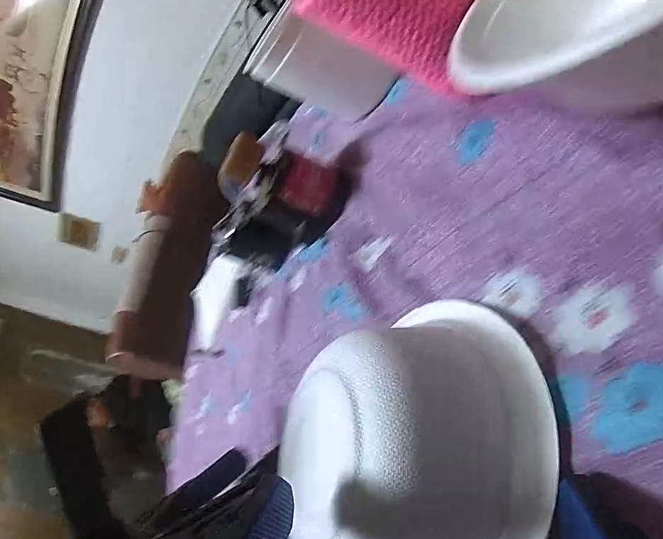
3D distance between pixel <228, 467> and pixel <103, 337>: 11.5ft
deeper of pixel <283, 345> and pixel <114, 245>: pixel <114, 245>
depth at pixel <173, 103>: 5.7ft
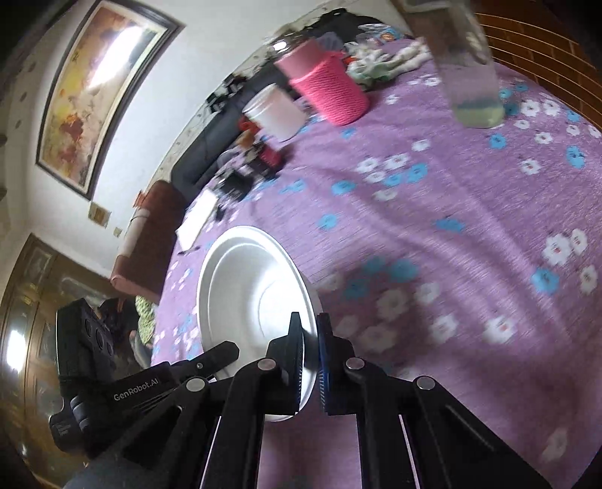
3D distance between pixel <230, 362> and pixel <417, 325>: 0.5ft
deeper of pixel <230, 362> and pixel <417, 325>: pixel <230, 362>
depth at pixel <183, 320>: 1.3ft
